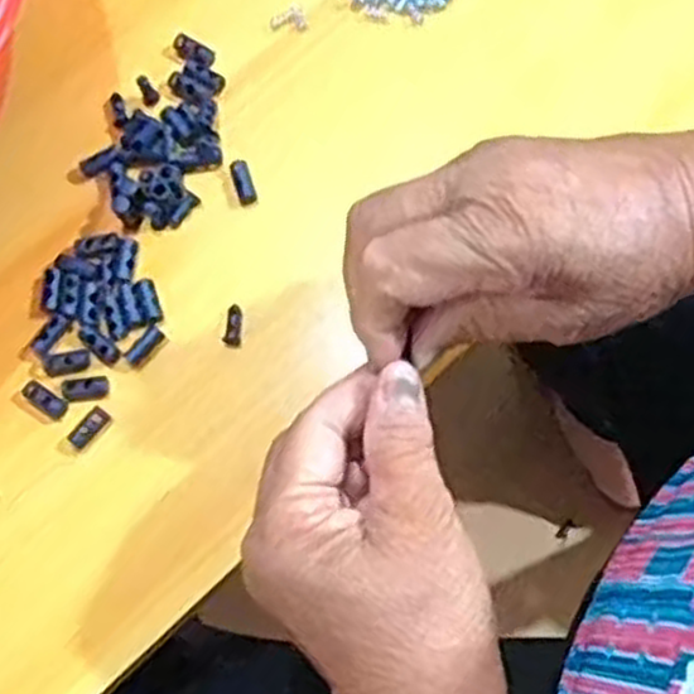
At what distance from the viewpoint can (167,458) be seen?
0.396 meters

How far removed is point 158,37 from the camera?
0.445 meters

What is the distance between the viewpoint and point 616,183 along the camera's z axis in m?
0.295

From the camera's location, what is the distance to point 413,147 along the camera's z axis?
1.392 ft

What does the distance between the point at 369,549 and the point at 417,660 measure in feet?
0.118

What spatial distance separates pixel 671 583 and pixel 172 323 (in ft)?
0.736

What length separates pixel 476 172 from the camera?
295 mm

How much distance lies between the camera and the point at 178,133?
1.394 ft

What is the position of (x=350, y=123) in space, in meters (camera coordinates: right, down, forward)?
(0.002, -0.098, 0.426)

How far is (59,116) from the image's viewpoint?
0.440m

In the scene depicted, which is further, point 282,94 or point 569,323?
point 282,94

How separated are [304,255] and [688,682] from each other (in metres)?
0.228

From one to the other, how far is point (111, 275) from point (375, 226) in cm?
15.2

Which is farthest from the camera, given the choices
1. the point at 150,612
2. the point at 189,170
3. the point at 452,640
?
the point at 189,170

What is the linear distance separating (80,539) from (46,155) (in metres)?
0.170

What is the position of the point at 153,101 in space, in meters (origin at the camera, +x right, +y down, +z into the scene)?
(-0.085, -0.108, 0.433)

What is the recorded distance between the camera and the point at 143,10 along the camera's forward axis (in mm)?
450

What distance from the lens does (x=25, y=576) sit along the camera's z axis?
1.267 feet

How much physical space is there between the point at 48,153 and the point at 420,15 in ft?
0.579

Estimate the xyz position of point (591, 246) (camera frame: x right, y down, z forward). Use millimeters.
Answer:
(73, -30, 284)

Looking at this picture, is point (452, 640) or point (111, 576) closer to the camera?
point (452, 640)

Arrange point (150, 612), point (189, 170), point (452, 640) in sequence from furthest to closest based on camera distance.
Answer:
point (189, 170), point (150, 612), point (452, 640)

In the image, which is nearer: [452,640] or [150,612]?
[452,640]
